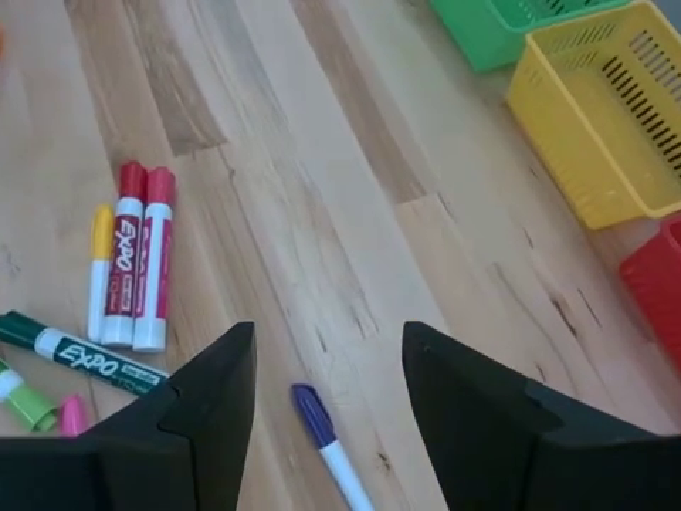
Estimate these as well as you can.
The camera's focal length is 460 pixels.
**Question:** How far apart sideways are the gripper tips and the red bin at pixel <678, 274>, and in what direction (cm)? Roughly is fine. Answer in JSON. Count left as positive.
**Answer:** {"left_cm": -22}

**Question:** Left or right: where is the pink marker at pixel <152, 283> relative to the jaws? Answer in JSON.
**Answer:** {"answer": "left"}

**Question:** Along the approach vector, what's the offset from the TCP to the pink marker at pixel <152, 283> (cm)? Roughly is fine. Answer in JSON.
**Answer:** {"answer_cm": 16}

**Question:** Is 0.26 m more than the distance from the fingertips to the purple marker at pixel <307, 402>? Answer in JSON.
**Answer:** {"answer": true}

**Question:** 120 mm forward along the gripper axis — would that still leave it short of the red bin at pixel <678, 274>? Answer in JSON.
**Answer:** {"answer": true}

